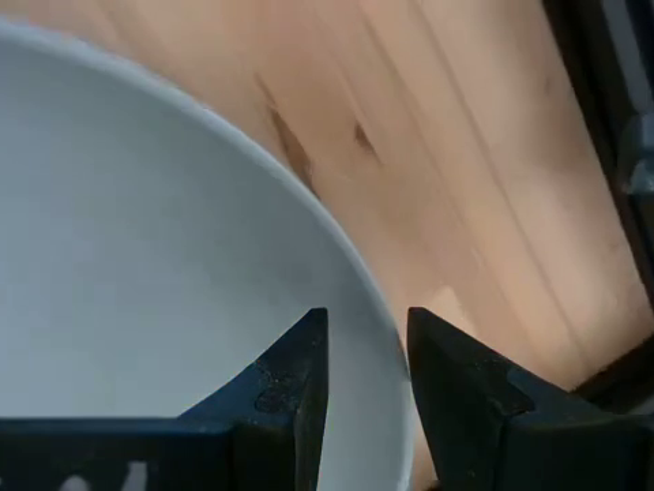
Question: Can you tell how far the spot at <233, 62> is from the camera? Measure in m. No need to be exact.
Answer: Depth: 0.11 metres.

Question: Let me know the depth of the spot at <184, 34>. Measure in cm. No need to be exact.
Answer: Roughly 11 centimetres.

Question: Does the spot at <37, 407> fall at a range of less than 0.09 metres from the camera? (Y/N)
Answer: N

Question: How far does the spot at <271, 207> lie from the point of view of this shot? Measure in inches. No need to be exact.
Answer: Maybe 5 inches.

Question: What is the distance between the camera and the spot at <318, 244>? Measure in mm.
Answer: Depth: 119 millimetres.

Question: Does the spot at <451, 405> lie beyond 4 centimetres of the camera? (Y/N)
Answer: Y

